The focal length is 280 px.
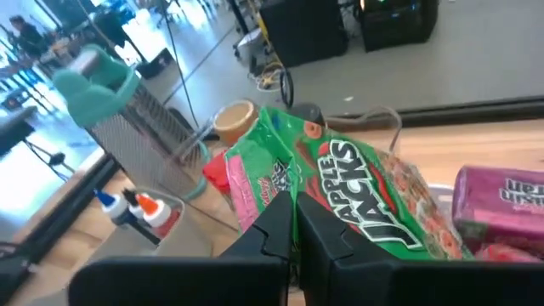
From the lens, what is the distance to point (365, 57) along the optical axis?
2.190 m

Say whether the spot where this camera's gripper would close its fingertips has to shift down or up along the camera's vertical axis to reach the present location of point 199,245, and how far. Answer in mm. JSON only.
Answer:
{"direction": "down", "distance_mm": 93}

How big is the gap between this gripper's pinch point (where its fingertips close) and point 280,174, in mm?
16

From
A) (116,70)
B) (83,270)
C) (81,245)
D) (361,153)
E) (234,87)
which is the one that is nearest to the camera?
(83,270)

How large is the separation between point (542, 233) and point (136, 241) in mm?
437

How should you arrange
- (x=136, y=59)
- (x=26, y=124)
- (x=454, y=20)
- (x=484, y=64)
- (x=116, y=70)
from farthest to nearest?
(x=136, y=59), (x=454, y=20), (x=484, y=64), (x=26, y=124), (x=116, y=70)

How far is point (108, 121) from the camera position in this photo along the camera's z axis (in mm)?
366

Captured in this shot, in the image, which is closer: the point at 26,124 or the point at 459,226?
the point at 459,226

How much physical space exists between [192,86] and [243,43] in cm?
78.9

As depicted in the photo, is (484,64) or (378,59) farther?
(378,59)

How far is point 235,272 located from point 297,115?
0.277 meters

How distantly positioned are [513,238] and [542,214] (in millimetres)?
18

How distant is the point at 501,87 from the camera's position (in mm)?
1470

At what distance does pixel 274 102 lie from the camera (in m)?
2.284

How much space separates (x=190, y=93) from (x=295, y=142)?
128.61 inches

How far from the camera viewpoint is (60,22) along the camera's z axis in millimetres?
3691

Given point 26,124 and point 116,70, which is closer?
point 116,70

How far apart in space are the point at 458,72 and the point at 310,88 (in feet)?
3.204

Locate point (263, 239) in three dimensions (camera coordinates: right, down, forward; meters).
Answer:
(-0.001, 0.020, 0.067)

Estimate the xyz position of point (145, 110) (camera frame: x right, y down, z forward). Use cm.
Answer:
(-18.3, -6.6, 40.5)

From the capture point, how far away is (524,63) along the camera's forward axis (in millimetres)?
1516

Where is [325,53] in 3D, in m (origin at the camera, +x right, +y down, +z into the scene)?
(0.477, -0.868, 2.375)

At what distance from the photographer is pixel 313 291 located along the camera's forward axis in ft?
0.242

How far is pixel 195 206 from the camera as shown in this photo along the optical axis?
0.439 metres

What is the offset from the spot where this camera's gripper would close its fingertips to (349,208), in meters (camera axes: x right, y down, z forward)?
(0.022, 0.003, 0.002)

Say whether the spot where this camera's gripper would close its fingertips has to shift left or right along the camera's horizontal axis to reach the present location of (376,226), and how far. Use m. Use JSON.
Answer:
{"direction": "right", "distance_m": 0.030}

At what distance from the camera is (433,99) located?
5.250ft
